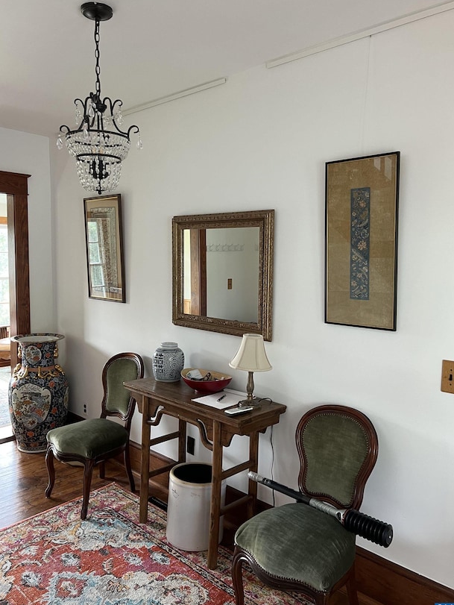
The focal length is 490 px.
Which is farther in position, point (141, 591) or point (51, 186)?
point (51, 186)

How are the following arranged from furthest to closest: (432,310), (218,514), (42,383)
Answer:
(42,383) > (218,514) > (432,310)

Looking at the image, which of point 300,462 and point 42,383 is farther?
point 42,383

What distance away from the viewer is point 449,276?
6.47 feet

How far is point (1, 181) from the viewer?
3.97 m

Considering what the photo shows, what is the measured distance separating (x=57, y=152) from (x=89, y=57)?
184 cm

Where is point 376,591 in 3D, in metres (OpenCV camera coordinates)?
(0.67, 1.30, 2.21)

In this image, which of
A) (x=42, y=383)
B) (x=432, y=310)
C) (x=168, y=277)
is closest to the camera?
(x=432, y=310)

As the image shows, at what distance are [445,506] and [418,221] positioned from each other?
1.19 meters

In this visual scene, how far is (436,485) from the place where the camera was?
2046 millimetres

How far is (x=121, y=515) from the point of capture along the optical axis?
288 cm

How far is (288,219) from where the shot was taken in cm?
250

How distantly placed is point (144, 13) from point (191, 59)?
1.70 feet

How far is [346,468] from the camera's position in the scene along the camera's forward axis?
7.08ft

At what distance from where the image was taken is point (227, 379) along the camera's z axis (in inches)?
107

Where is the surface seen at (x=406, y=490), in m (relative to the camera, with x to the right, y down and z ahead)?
(0.78, 0.82, 2.13)

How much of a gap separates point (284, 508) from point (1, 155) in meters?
3.47

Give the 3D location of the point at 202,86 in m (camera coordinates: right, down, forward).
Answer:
(-0.14, -1.27, 2.85)

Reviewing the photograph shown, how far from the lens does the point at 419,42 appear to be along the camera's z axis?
201cm

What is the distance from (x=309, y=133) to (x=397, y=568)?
2047mm

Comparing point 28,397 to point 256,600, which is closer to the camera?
point 256,600

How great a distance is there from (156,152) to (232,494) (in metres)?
2.21

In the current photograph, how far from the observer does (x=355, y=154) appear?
223 centimetres
